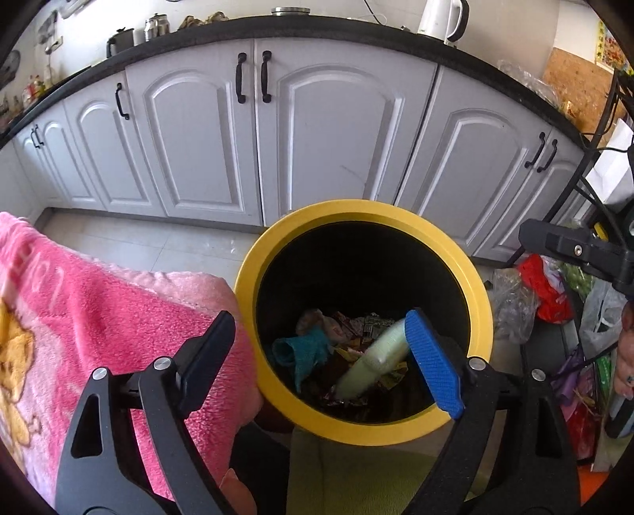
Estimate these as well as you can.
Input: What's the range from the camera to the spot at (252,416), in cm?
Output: Around 15 cm.
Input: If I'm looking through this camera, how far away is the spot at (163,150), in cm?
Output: Around 59 cm.
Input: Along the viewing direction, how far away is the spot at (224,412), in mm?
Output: Around 112 mm.
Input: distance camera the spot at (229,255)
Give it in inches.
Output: Around 34 in.
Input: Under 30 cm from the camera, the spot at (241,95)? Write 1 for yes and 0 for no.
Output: 0
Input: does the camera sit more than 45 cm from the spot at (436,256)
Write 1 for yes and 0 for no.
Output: 0
